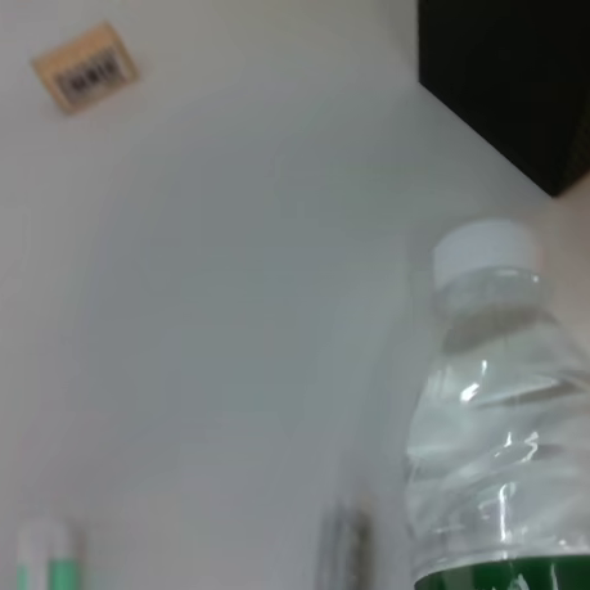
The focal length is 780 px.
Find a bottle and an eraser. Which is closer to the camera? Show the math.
Bottle: pixel (526, 450), depth ≈ 16.9 cm
Eraser: pixel (86, 66), depth ≈ 28.0 cm
Comparison: 16.9 < 28.0
Closer to the camera: bottle
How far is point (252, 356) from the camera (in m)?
0.25
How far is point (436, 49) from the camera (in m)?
0.26
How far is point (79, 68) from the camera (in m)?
0.28
